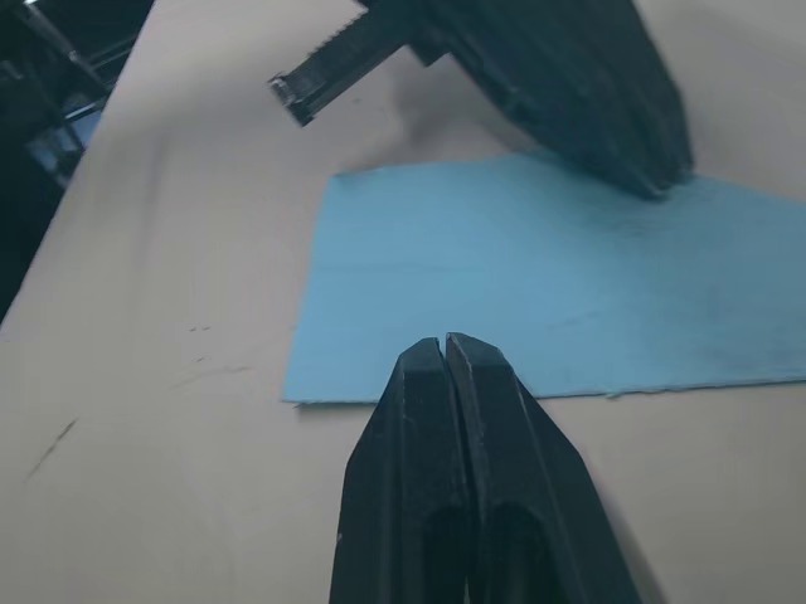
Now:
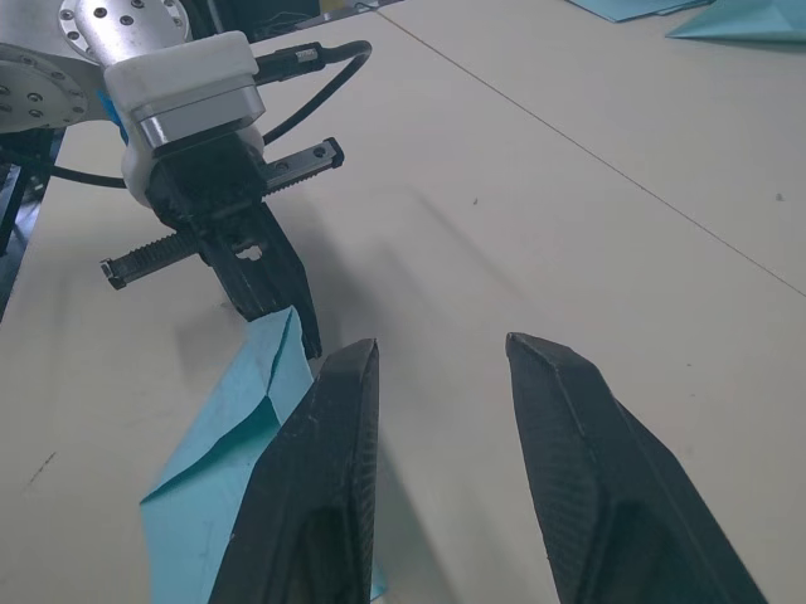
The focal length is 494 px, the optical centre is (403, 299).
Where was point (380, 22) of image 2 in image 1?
out of view
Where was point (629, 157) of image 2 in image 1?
out of view
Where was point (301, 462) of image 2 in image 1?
on the gripper
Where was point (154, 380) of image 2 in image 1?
[262, 308]
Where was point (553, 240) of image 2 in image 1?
out of view
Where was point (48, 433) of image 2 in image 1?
[109, 386]
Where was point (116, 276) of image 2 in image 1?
moved
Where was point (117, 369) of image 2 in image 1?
[210, 286]
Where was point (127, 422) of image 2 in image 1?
[218, 381]
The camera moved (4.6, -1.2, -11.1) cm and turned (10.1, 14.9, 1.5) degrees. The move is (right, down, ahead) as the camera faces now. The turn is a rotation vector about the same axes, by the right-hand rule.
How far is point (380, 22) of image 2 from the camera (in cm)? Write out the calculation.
In image 1: out of view, so can't triangulate
Depth ~ 56.1 cm
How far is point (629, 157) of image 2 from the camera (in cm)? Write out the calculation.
In image 1: out of view, so can't triangulate
Depth ~ 31.1 cm
